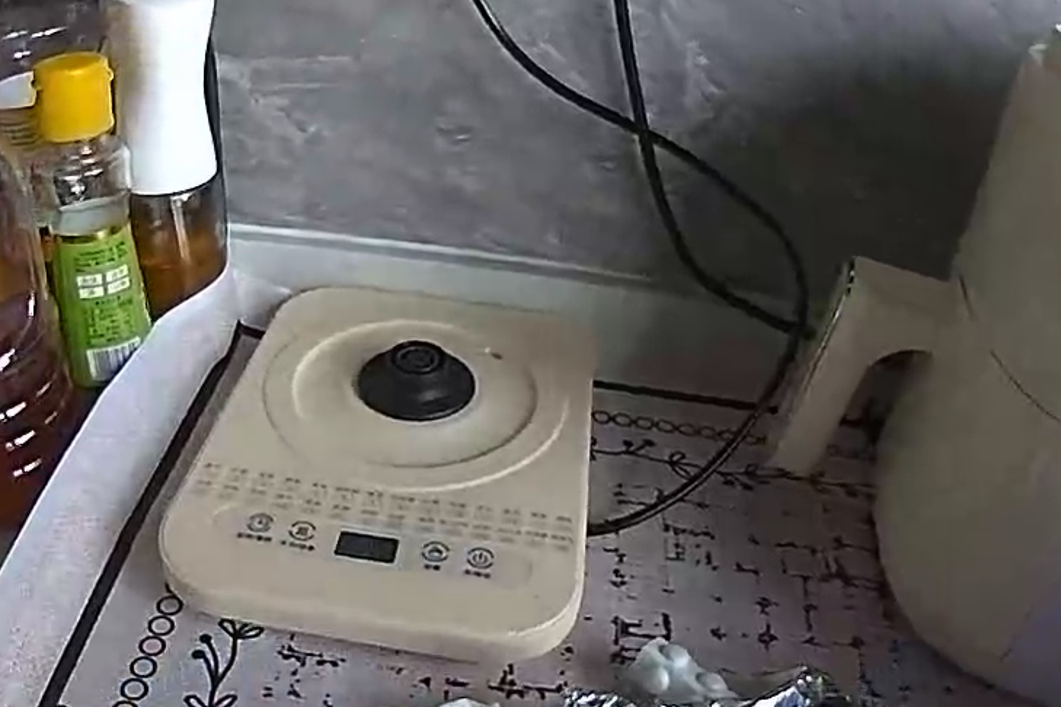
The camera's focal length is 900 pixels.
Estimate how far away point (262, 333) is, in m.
0.503
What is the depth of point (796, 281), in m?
0.462
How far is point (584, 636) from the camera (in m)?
0.360
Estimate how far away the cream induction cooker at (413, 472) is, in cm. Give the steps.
Real size ≈ 16.9 cm
Edges: (205, 440), (585, 500)
Size in the image = sqrt((585 - 205)^2 + (500 - 440)^2) = 385 px
Depth = focal length * real size / size in the image = 900 * 16.9 / 385 = 39.5 cm
